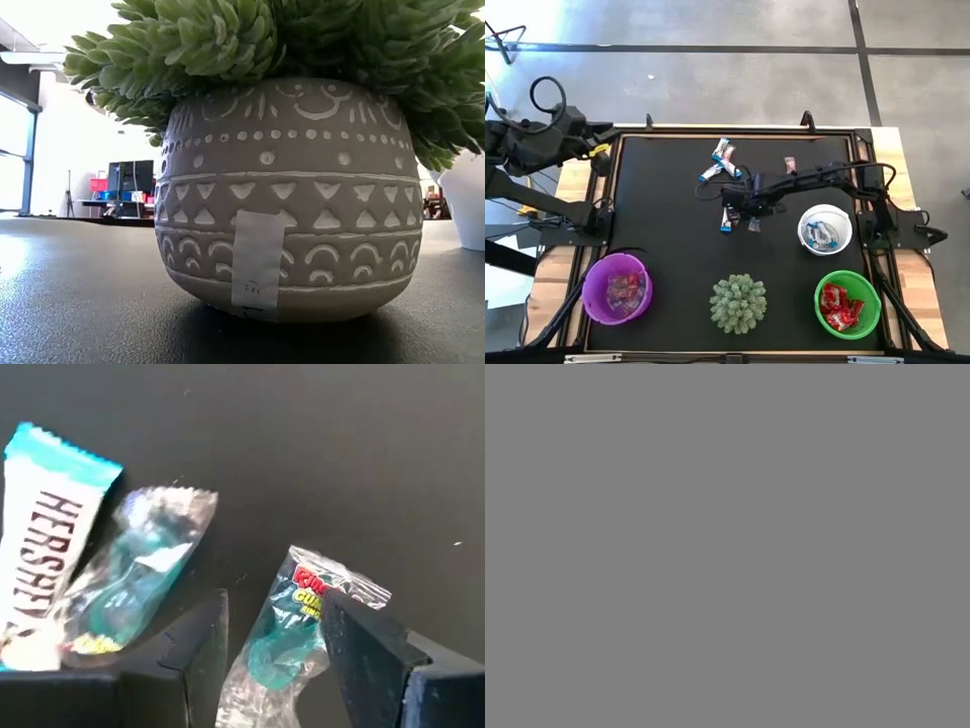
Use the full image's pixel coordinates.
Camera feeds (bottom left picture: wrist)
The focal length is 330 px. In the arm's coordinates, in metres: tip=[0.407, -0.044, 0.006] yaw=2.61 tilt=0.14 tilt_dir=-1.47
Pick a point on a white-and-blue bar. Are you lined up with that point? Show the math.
White-and-blue bar: at (41, 586)
Going straight down, the gripper lands at: (280, 598)
Error right in the picture ≈ -0.079 m
Error up in the picture ≈ 0.004 m
Picture right, in the arm's axes = (cos(yaw), sin(yaw)) = (cos(2.61), sin(2.61)) = (-0.862, 0.507)
Picture up, in the arm's axes = (-sin(yaw), cos(yaw)) = (-0.507, -0.862)
Move = error right × picture right + error up × picture up = -0.079 × (-0.862, 0.507) + 0.004 × (-0.507, -0.862) = (0.066, -0.044) m
Goal = tip + move = (0.407, -0.044) + (0.066, -0.044) = (0.473, -0.088) m
Distance to move = √(0.066² + (-0.044)²) = 0.079 m
Lined up (within 0.02 m)? 0.079 ≥ 0.02, so no
